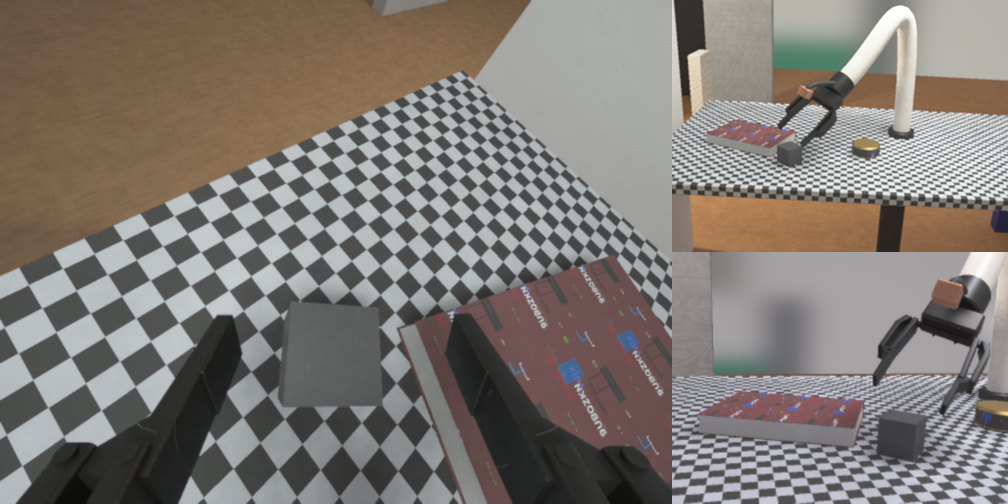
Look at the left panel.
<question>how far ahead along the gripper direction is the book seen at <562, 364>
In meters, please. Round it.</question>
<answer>approximately 0.05 m</answer>
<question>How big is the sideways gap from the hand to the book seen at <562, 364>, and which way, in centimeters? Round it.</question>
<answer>right: 16 cm</answer>
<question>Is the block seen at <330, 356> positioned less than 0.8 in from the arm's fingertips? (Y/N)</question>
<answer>N</answer>
